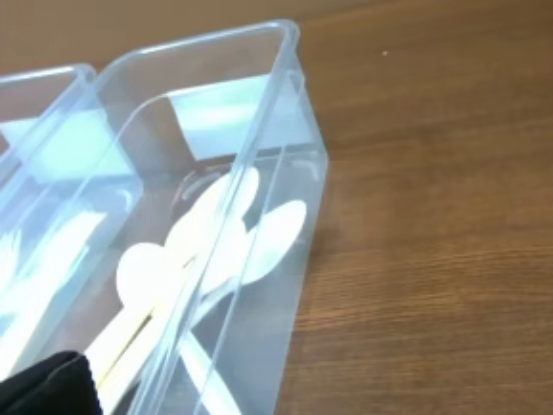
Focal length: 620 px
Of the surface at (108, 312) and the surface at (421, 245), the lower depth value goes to the surface at (421, 245).
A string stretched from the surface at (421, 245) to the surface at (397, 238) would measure 1.7 centimetres.
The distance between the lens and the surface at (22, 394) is 8.7 centimetres.
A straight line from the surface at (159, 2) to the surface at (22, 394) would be 60.8 centimetres long.
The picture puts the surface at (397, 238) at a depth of 34.8 centimetres.
